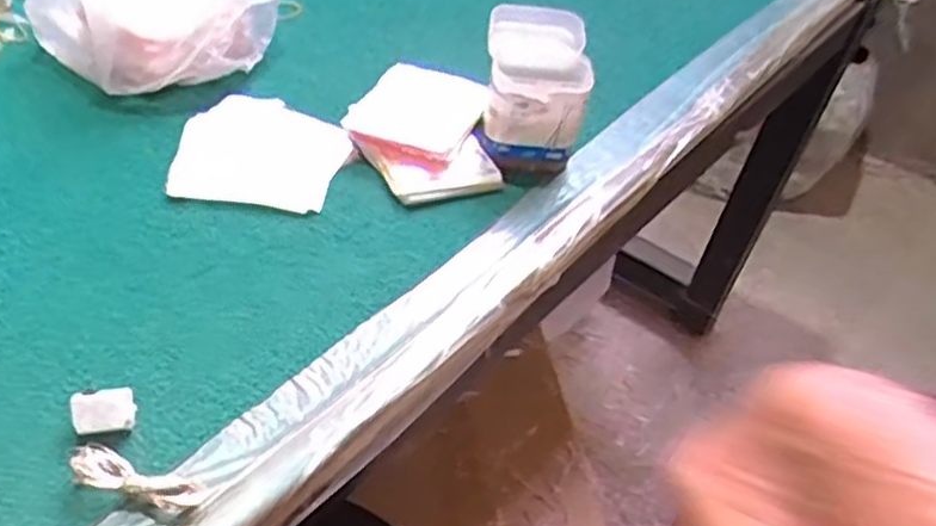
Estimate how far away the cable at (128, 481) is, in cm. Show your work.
Edge pixels: (69, 458), (203, 501)
Actual size ≈ 6.4 cm
Size in the image = sqrt((203 - 69)^2 + (501 - 458)^2) = 141 px
Focal length ≈ 840 px
Depth = focal length * actual size / size in the image = 840 * 6.4 / 141 = 38.1 cm
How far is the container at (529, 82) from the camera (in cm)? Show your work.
Edge pixels: (544, 7), (526, 183)
Actual size ≈ 12.3 cm
Size in the image = sqrt((544 - 526)^2 + (183 - 7)^2) = 177 px
Depth = focal length * actual size / size in the image = 840 * 12.3 / 177 = 58.4 cm
